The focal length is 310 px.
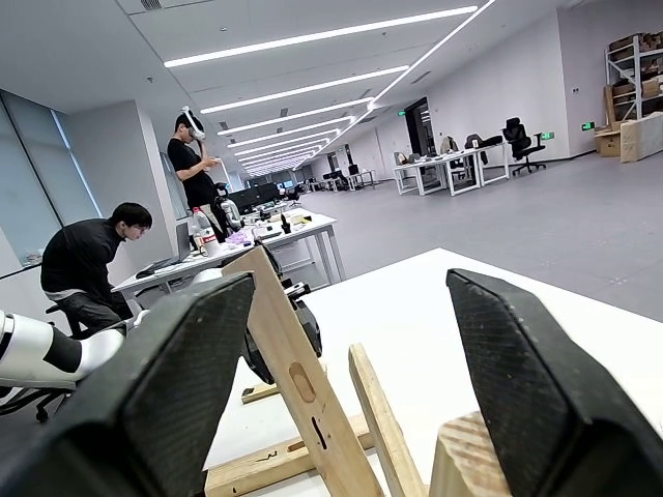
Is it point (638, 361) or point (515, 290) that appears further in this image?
point (638, 361)

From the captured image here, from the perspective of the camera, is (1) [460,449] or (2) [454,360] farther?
(2) [454,360]

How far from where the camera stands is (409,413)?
382mm

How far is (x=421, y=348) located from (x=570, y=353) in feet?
1.524

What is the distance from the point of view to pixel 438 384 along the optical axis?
0.414m

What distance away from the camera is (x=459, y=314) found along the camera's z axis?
95mm

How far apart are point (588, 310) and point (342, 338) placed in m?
0.397

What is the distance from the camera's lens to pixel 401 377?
1.473 feet

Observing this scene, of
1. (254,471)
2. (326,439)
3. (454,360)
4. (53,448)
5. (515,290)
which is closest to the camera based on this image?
(53,448)

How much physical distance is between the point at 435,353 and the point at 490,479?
42.8 centimetres

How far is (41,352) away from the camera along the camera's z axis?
372 millimetres

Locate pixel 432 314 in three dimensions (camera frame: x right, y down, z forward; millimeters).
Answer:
(167, 95, 587)

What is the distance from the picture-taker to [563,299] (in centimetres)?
50.9

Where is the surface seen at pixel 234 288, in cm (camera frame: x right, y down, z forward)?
(-3.1, 0.7, 8.9)

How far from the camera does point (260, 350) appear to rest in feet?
0.767

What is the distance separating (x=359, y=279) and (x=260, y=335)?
2.157ft

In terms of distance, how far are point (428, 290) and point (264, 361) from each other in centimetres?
51.2

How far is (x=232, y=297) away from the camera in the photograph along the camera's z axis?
87 millimetres

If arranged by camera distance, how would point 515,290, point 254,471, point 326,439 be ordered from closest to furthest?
point 515,290, point 326,439, point 254,471

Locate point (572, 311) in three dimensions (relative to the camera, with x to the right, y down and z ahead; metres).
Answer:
(0.345, 0.072, 0.476)

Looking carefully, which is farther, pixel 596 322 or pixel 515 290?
pixel 596 322

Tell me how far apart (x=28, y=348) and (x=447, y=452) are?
48.6 centimetres

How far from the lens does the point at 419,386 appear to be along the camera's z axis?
42.1 cm
